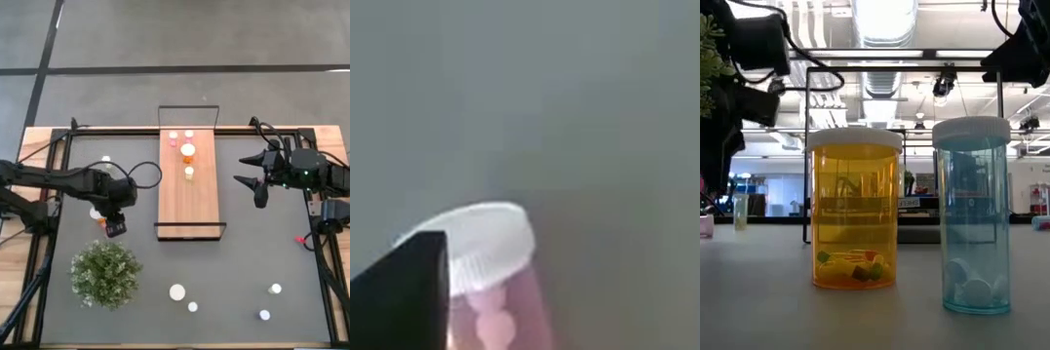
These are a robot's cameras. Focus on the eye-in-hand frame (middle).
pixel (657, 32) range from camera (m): 0.16
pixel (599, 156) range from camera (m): 0.17
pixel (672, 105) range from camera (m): 0.16
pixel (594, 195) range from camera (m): 0.17
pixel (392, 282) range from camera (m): 0.09
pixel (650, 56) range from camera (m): 0.16
